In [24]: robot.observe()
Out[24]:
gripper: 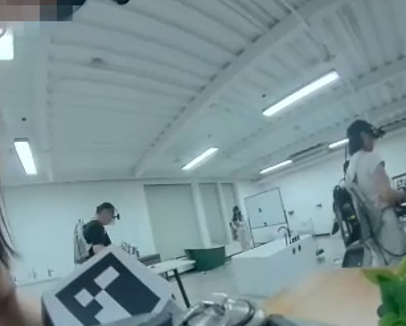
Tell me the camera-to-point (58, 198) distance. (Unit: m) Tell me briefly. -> The camera is separated from point (58, 198) by 3.83 m.
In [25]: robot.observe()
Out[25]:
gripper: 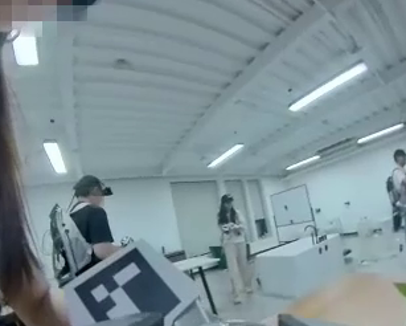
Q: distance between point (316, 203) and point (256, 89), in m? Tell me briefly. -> Measured point to point, point (316, 203) and point (256, 89) are 3.40 m apart.
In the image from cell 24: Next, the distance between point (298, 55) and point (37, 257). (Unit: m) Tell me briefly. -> The segment joining point (298, 55) and point (37, 257) has a length of 5.53 m.
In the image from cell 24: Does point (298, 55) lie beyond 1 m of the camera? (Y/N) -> Y.
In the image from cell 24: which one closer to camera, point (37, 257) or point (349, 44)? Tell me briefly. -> Of the two, point (37, 257) and point (349, 44), the one nearest the camera is point (349, 44).
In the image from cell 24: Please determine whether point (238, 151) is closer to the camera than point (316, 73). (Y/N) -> N.
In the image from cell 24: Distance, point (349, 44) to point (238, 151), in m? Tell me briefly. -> The 3D distance between point (349, 44) and point (238, 151) comes to 3.06 m.
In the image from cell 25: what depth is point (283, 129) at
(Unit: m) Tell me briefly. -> Looking through the camera, point (283, 129) is about 4.19 m away.
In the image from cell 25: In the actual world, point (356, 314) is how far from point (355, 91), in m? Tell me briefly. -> Taking depth into account, point (356, 314) and point (355, 91) are 3.80 m apart.
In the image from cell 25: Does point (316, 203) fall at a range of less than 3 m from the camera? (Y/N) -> N.
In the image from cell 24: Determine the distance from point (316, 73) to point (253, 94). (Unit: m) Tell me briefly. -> Taking depth into account, point (316, 73) and point (253, 94) are 1.02 m apart.
